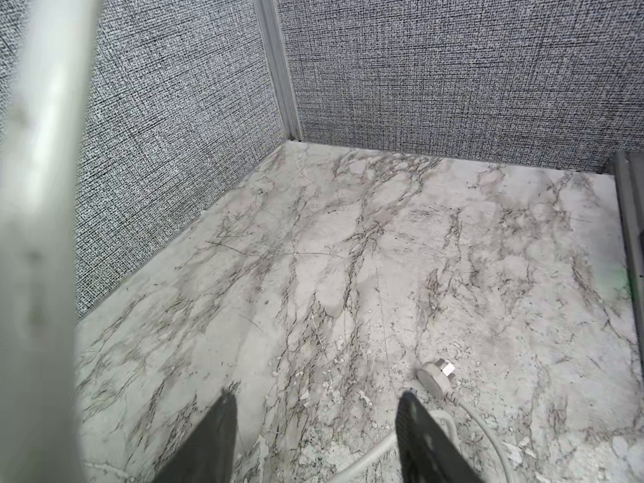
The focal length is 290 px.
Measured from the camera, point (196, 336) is 39.8 cm away.
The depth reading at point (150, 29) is 49.1 cm.
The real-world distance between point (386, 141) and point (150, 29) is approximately 53.3 cm.
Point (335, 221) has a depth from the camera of 52.5 cm.
